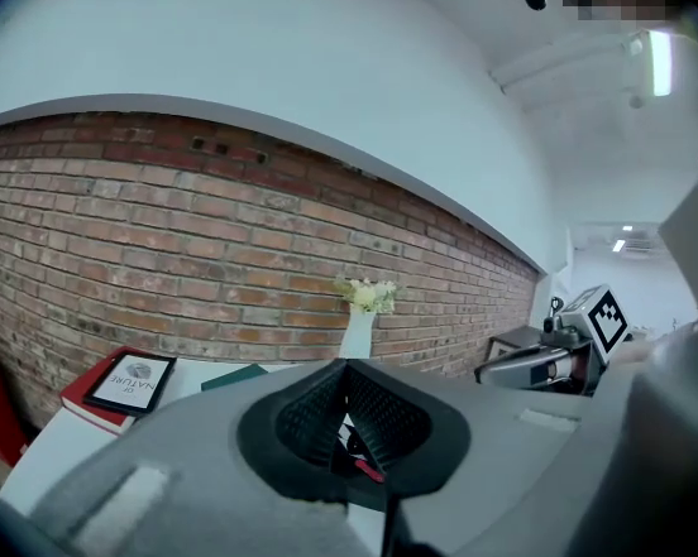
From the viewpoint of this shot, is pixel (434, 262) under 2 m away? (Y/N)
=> Y
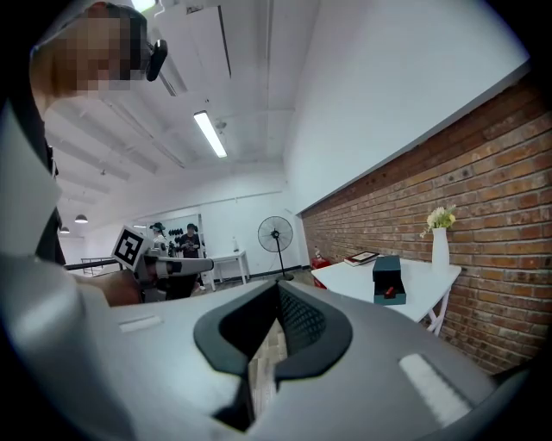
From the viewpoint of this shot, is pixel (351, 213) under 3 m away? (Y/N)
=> Y
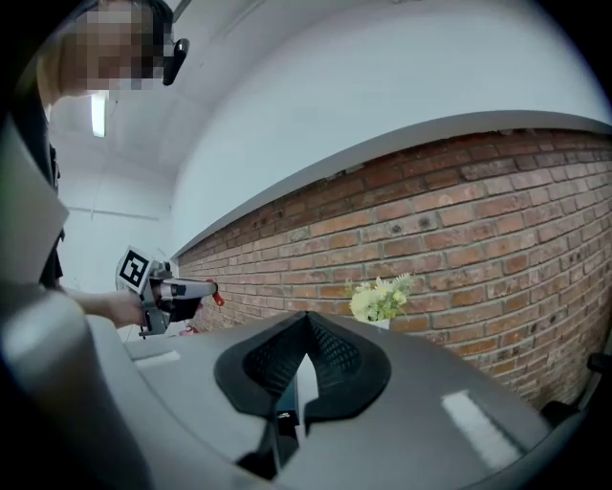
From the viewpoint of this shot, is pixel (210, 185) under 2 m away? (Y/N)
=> Y
